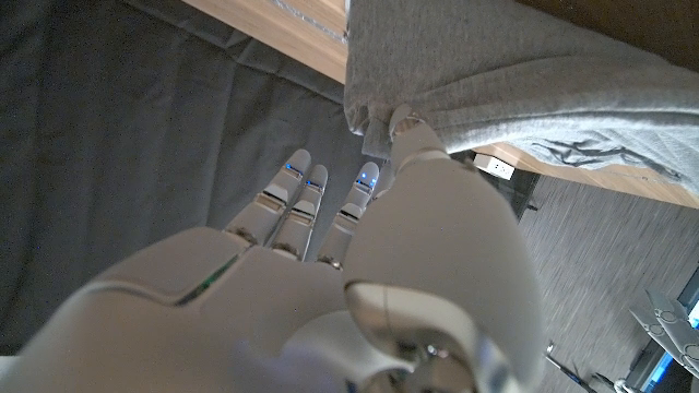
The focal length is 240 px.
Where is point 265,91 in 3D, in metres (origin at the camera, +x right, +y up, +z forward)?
(-0.201, 0.262, 0.615)

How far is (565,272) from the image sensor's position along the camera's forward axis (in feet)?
5.284

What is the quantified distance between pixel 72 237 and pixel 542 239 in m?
2.306

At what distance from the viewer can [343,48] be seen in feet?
1.407

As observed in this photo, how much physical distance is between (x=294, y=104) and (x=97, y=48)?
1.332 ft

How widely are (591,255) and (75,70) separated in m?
2.394

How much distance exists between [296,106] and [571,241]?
190.4cm

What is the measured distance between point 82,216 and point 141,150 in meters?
0.200

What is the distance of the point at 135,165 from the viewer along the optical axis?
0.572 meters

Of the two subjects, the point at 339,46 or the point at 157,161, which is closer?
the point at 339,46

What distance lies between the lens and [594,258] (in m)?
1.505

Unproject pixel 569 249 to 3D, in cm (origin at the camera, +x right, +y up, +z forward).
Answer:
(146.7, -28.4, 158.2)

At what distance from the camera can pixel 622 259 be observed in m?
1.431

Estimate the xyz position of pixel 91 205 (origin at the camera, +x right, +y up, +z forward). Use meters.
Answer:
(-0.595, -0.007, 0.567)

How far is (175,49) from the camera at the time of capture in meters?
0.538

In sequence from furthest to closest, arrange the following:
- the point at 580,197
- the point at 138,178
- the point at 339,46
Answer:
1. the point at 580,197
2. the point at 138,178
3. the point at 339,46

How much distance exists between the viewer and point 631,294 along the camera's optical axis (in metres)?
1.466

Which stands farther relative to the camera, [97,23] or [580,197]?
[580,197]

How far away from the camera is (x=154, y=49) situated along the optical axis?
528mm

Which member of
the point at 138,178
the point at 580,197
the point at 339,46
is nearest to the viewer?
the point at 339,46

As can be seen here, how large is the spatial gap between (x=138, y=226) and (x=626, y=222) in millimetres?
2276

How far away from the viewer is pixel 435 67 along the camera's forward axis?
0.434ft
